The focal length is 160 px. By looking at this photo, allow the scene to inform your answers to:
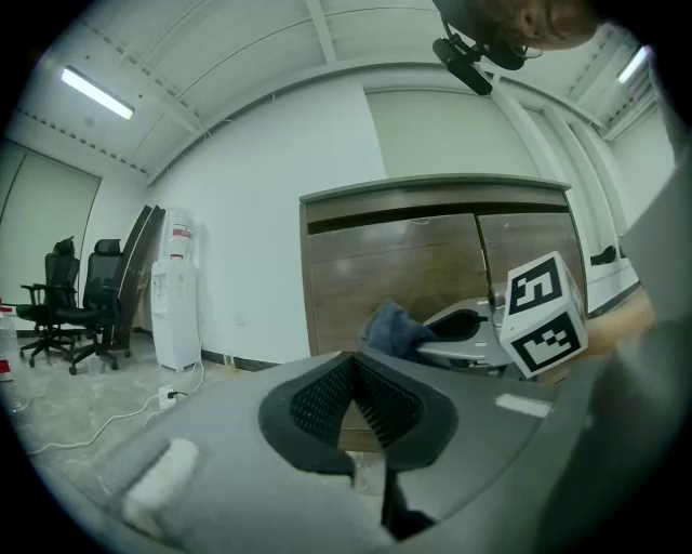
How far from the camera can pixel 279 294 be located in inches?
36.44

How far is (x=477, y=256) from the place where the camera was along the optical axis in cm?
27.1

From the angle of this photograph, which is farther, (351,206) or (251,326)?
(251,326)

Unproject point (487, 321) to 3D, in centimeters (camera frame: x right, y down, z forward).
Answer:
(16.7, 5.7, 15.4)

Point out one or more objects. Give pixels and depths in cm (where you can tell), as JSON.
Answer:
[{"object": "white water dispenser", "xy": [176, 291]}, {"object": "blue cloth", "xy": [395, 329], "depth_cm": 19.0}, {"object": "brown locker doors", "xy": [423, 266], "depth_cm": 29.1}]

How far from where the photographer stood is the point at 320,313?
12.50 inches

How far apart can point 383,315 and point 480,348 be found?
12.1 cm

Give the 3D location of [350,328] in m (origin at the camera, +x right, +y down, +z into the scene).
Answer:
(0.009, 0.105, 0.305)

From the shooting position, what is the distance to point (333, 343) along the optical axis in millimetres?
308

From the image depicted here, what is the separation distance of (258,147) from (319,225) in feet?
4.632

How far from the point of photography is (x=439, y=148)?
99.2 cm

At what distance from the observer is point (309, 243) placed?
33.4 centimetres

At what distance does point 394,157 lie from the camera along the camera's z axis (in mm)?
1072

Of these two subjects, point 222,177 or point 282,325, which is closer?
point 282,325

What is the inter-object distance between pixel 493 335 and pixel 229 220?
4.858 feet

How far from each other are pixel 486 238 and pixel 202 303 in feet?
5.480

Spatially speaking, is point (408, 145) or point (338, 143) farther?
point (408, 145)

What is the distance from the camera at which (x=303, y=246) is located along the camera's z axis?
1.102 ft
